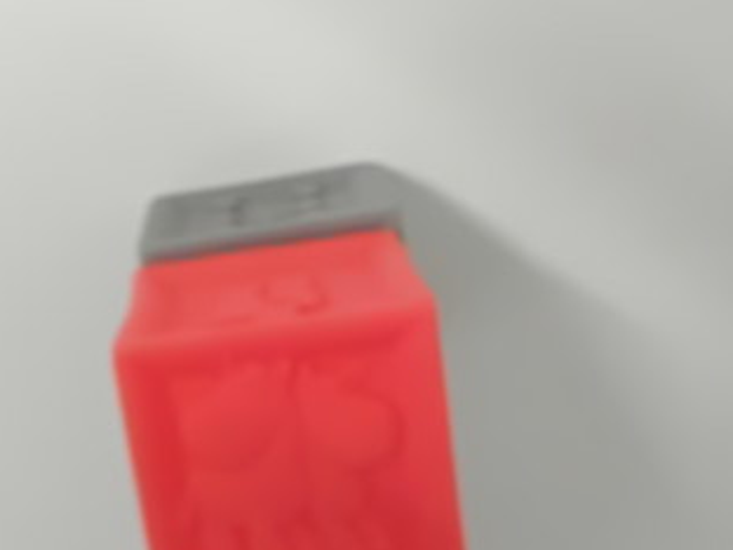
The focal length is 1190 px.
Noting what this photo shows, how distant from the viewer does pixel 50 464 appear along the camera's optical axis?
0.300 metres

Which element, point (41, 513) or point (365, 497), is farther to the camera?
point (41, 513)

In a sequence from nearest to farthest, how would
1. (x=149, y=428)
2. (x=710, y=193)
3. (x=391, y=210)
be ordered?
(x=149, y=428), (x=391, y=210), (x=710, y=193)

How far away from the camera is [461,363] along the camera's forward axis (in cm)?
30.6

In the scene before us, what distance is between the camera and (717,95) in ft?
0.972

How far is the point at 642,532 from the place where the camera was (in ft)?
1.058

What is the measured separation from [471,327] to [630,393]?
0.045 metres

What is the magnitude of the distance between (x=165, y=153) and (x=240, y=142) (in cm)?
1.8

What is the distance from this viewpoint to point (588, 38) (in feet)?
0.950

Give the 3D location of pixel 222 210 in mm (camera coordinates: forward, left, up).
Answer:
(269, 33, 15)

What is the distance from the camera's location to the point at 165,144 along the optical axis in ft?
0.932

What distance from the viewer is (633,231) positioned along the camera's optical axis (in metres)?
0.302

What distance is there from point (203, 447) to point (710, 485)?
0.173 metres

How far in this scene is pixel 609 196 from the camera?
0.300 m

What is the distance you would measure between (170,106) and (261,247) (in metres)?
0.062

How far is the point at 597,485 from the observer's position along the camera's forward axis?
31.8 cm

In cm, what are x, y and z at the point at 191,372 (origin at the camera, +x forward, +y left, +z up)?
(19.2, 2.8, -1.6)

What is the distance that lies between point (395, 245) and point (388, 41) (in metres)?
0.075

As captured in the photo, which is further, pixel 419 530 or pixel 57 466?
pixel 57 466

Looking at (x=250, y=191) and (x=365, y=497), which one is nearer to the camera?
(x=365, y=497)

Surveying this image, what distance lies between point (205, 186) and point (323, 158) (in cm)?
2.9

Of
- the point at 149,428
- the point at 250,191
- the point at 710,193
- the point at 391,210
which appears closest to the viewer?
the point at 149,428

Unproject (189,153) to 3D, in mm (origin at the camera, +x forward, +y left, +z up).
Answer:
(285, 43, 29)
